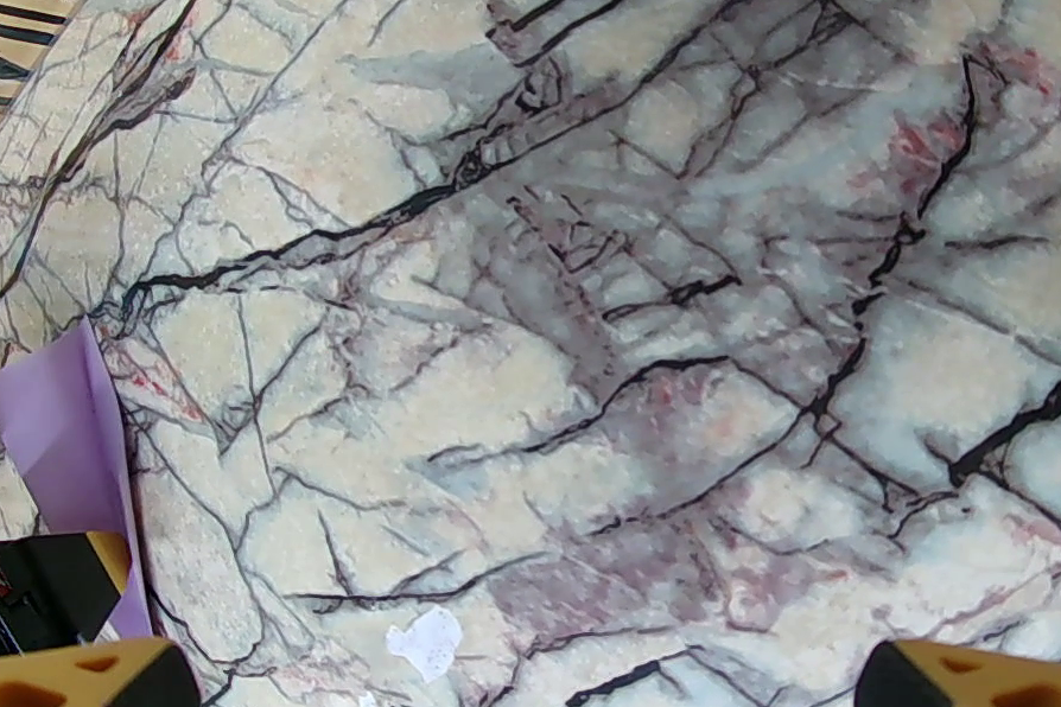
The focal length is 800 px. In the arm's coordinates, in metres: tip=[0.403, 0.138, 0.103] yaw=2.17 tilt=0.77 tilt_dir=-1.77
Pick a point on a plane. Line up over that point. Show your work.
Plane: at (69, 439)
Going straight down, the gripper lands at: (795, 472)
Gap right in the picture ≈ -0.354 m
Gap up in the picture ≈ -0.036 m (measured in the arm's xy plane; from this camera angle, the point appears above the landing spot)
Picture right, in the arm's axes = (cos(yaw), sin(yaw)) = (cos(2.17), sin(2.17)) = (-0.564, 0.826)
Picture up, in the arm's axes = (-sin(yaw), cos(yaw)) = (-0.826, -0.564)
Move = gap right · picture right + gap up · picture up = -0.354 · (-0.564, 0.826) + (-0.036) · (-0.826, -0.564) = (0.229, -0.272) m
Target = tip + move = (0.403, 0.138) + (0.229, -0.272) = (0.632, -0.134) m
Length of the move = √(0.229² + (-0.272)²) = 0.356 m
Lined up before moving (within 0.02 m)? 0.356 ≥ 0.02, so no
